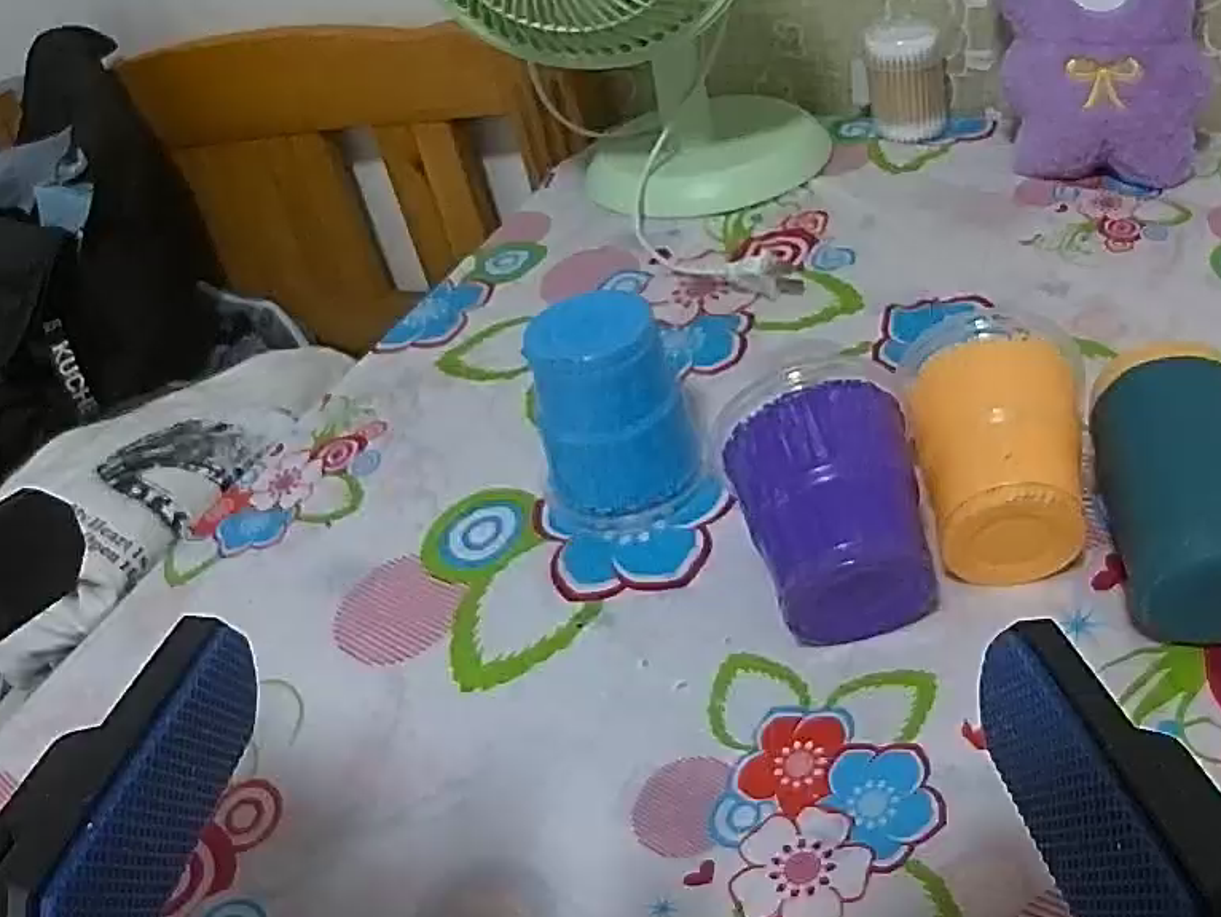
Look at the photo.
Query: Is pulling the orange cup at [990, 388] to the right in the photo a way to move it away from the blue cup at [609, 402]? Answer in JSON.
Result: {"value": "yes"}
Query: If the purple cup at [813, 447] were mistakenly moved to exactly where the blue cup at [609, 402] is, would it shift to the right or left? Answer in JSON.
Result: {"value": "left"}
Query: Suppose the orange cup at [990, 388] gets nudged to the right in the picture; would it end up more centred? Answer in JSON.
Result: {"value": "no"}
